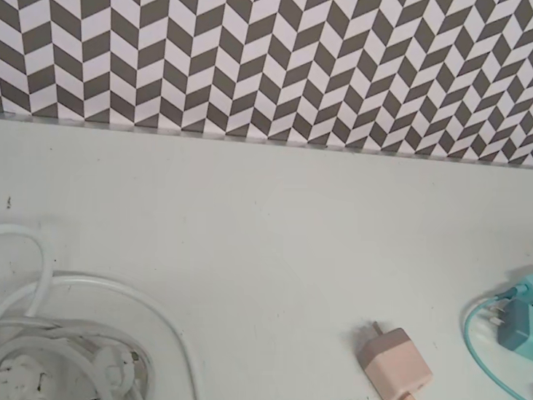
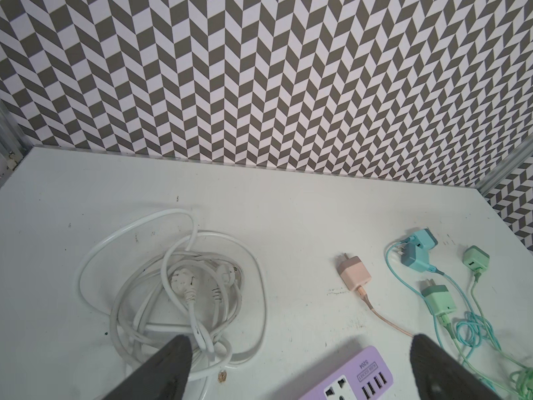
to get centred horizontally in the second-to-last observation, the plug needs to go left.
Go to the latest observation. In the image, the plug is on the right.
